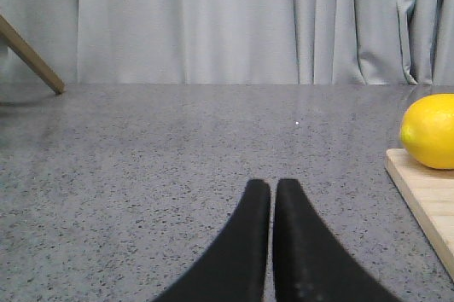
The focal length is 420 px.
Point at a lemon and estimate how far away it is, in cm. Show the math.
Position in the image: (448, 130)
Edge pixels: (449, 94), (449, 168)
Size in pixels = 168 - 94 = 74 px
Real size ≈ 6.4 cm
Distance = focal length · real size / size in pixels = 420 · 6.4 / 74 = 36.3 cm
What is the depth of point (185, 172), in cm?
40.1
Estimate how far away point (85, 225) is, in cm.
31.7
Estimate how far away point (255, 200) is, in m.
0.098
